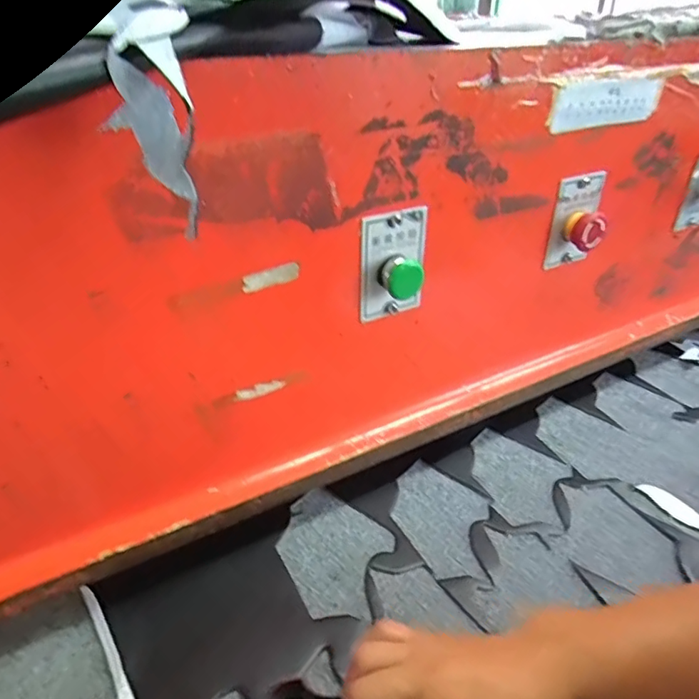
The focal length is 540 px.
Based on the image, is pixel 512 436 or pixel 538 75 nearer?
pixel 538 75

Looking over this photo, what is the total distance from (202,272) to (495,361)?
1.639 ft

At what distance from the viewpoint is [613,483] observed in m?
0.557

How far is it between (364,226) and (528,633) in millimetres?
297

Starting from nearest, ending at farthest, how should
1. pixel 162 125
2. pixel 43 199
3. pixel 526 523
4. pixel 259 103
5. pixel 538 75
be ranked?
pixel 162 125 < pixel 43 199 < pixel 259 103 < pixel 538 75 < pixel 526 523

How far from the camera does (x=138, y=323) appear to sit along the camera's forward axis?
14.17 inches

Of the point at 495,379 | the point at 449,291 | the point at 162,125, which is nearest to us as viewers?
the point at 162,125

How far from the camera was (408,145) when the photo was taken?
1.290 feet

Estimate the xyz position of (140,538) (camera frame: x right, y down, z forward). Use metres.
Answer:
(-0.163, 0.148, 0.423)

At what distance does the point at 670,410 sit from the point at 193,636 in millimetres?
583

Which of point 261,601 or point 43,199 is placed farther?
point 261,601

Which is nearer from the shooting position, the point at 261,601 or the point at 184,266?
the point at 184,266

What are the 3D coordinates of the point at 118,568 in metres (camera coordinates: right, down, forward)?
(-0.181, 0.170, 0.421)

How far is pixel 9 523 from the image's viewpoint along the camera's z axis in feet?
1.221

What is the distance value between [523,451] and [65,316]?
47.2cm

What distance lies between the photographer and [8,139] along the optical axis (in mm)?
277

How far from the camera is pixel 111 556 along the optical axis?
0.416m

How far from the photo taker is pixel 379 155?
15.18 inches

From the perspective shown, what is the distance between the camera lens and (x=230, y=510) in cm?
45.4

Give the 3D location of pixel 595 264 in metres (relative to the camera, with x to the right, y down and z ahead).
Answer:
(0.278, -0.096, 0.610)

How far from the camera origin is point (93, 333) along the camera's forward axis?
34.8 cm

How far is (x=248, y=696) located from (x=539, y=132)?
1.613 feet

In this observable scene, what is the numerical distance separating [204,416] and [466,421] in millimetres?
274
